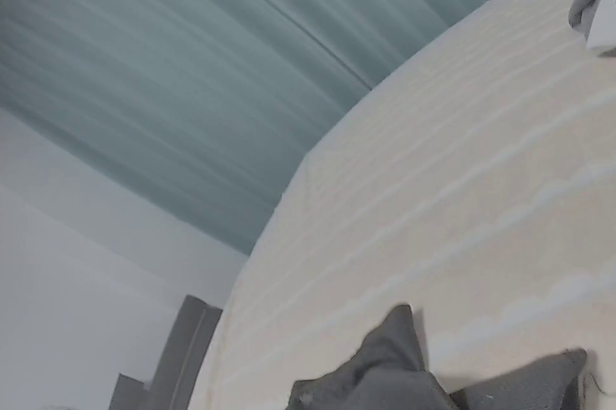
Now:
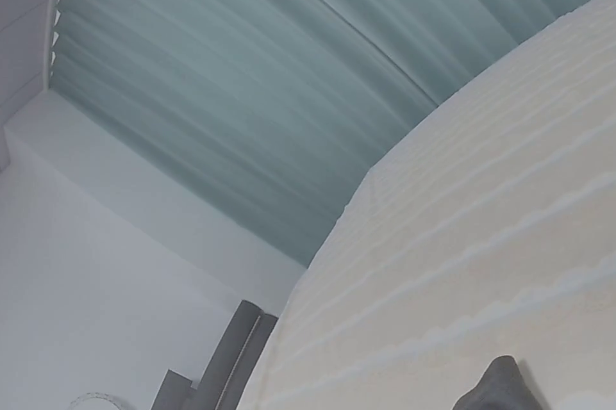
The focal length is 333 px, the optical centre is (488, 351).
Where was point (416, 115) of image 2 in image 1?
[350, 100]
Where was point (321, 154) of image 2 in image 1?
[258, 142]
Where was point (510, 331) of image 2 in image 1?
[401, 292]
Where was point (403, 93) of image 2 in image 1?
[338, 79]
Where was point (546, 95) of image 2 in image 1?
[455, 89]
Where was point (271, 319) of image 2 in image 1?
[216, 312]
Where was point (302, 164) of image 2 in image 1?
[239, 154]
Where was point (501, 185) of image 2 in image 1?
[408, 175]
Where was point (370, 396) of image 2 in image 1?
[305, 360]
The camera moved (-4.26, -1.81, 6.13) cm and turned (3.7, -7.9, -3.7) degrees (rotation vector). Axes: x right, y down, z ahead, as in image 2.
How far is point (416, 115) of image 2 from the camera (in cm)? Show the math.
Match in image 1: (350, 100)
Lens distortion: too large to triangulate
Estimated depth: about 127.3 cm
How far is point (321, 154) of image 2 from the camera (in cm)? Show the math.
Match in image 1: (258, 142)
Lens distortion: too large to triangulate
Estimated depth: about 148.9 cm
